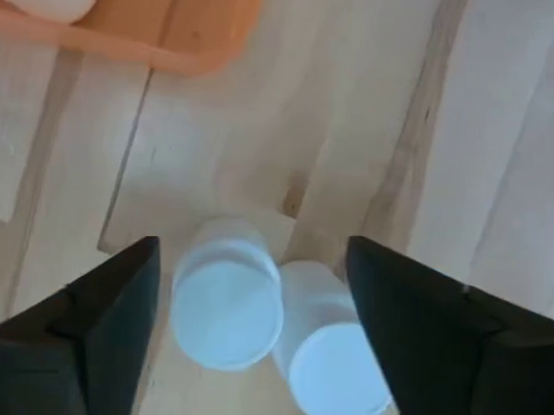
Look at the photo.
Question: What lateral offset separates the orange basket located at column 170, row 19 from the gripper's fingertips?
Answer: From here, 1.4 in to the left.

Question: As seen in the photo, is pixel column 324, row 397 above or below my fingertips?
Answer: In the photo, pixel column 324, row 397 is below the fingertips.

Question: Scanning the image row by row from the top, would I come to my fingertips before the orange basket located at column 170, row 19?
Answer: No.

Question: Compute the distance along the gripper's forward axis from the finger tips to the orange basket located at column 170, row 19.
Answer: Around 4.3 in to go.

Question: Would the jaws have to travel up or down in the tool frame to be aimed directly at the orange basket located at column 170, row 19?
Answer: You'd move up.

